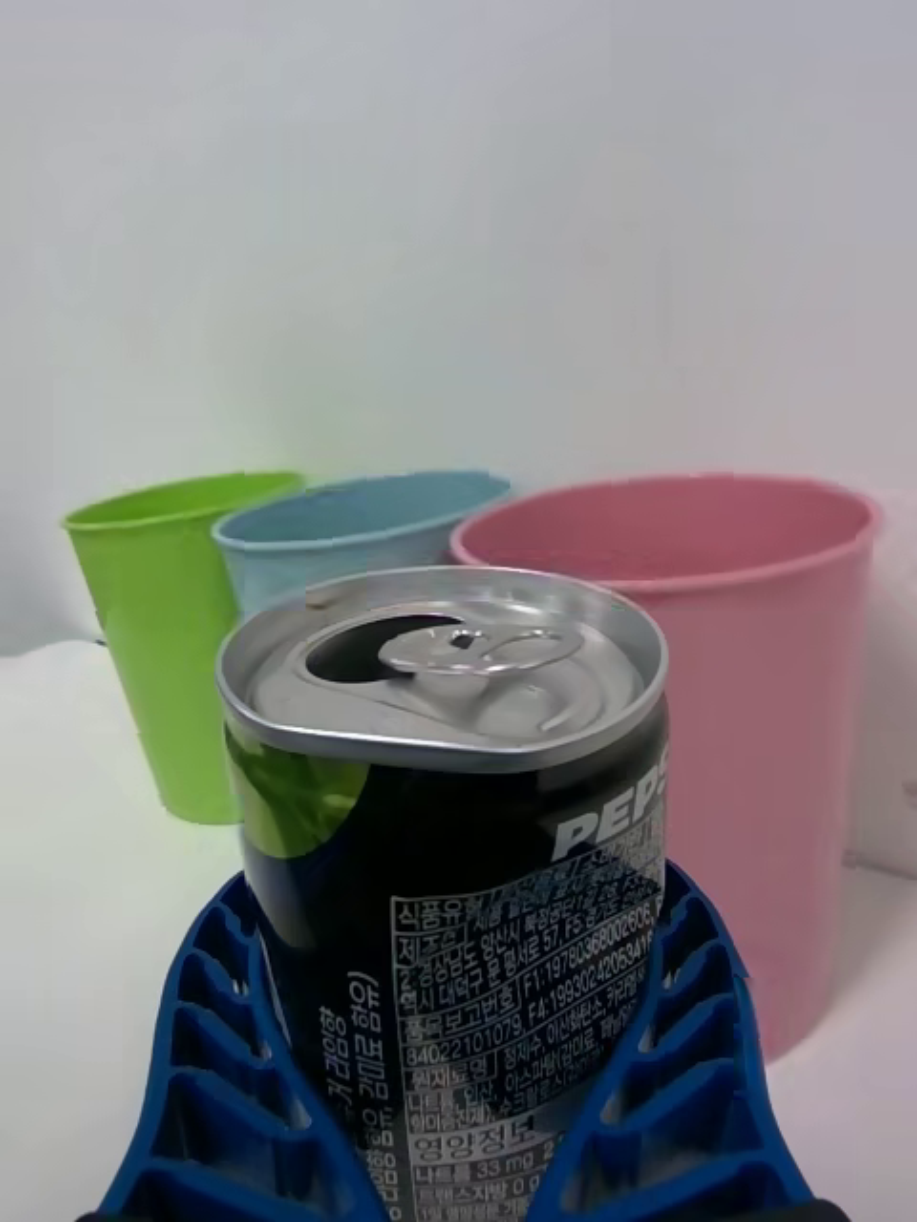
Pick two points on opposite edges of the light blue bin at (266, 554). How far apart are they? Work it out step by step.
True size: about 15.7 cm
Opposite edges: (228, 567), (509, 488)
Size in the image = sqrt((509 - 228)^2 + (567 - 488)^2) = 292 px
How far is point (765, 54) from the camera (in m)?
0.311
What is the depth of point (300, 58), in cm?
45.0
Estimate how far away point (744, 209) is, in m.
0.336
